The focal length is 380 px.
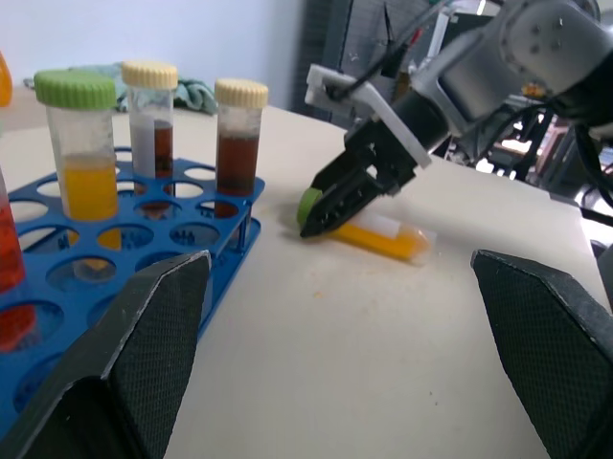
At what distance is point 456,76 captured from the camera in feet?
0.87

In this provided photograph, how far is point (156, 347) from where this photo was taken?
6.9 centimetres

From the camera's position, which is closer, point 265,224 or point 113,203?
point 113,203

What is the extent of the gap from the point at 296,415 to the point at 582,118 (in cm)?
27.9

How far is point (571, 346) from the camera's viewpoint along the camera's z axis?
0.06m

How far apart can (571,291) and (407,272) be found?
0.23 meters

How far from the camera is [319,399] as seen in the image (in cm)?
18.1

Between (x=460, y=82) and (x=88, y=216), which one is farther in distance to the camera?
(x=460, y=82)

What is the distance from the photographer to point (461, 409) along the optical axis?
0.617 feet

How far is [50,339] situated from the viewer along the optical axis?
0.432ft

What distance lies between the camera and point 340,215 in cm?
29.1

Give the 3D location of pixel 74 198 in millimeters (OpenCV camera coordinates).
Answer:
(-123, -17, 194)

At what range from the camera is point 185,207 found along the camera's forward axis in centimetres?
23.5

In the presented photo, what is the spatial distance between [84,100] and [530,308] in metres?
0.19

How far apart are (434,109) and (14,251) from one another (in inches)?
10.53

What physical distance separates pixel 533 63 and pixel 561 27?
2.3 cm

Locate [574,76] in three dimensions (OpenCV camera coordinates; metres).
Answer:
(0.173, -0.101, 0.241)

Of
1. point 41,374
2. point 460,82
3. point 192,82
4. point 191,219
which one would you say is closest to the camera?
point 41,374

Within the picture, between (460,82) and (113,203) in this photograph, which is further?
(460,82)

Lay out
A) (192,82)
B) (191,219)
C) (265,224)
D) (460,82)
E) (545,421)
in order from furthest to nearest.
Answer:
1. (192,82)
2. (265,224)
3. (460,82)
4. (191,219)
5. (545,421)

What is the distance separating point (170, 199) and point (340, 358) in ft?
0.47

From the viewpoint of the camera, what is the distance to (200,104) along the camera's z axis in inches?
23.50

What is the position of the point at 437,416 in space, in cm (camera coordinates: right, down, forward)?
(6.3, 9.1, 18.3)
